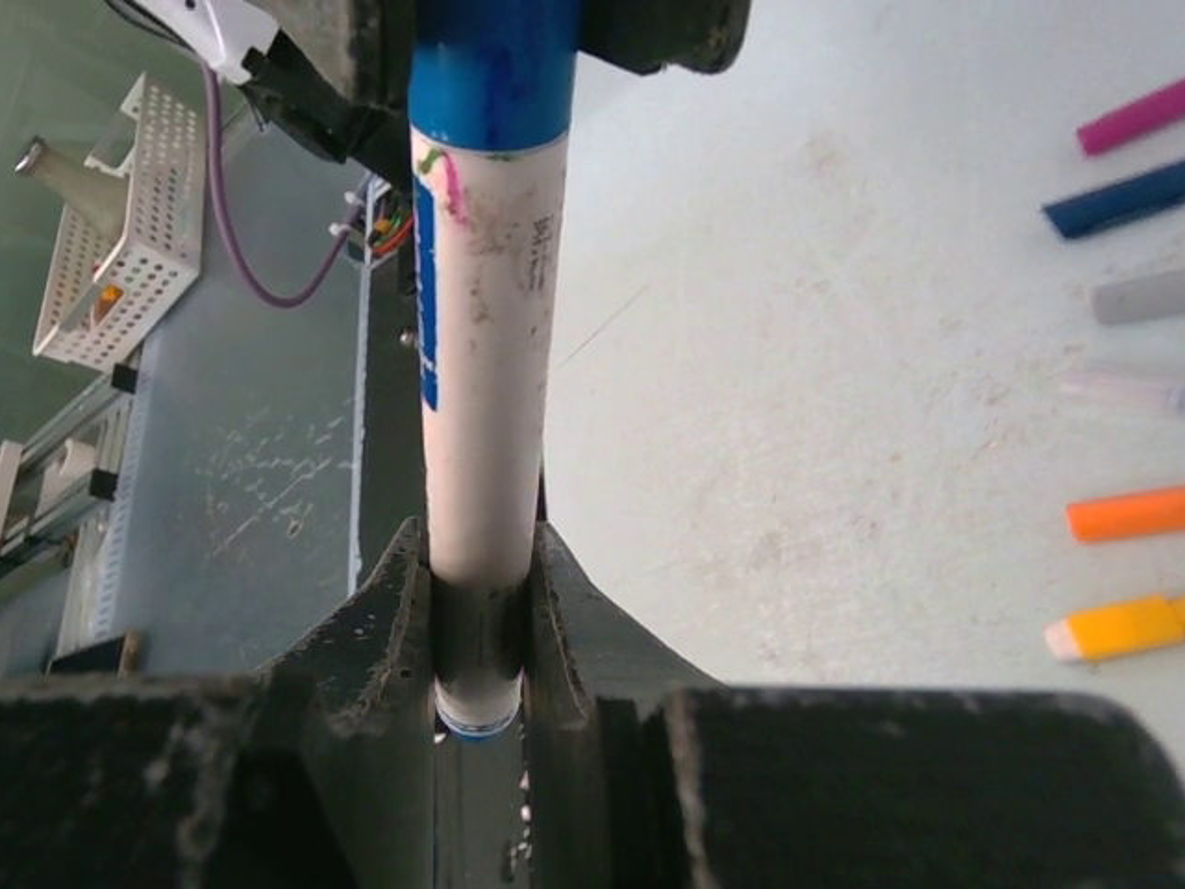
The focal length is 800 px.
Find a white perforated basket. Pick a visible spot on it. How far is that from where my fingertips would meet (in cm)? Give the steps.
Where the fingertips would meet: pixel (482, 541), depth ≈ 14.9 cm
White perforated basket: pixel (149, 263), depth ≈ 78.3 cm
Forward = object depth − fingertip depth = 78.3 − 14.9 = 63.4 cm
Right of the fingertips ≈ -33.2 cm
Down from the fingertips ≈ -19.7 cm
Total distance = √(forward² + right² + down²) = √(63.4² + (-33.2)² + (-19.7)²) = 74.2 cm
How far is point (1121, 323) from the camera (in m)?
0.248
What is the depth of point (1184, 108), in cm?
24.9
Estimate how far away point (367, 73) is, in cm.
6.2
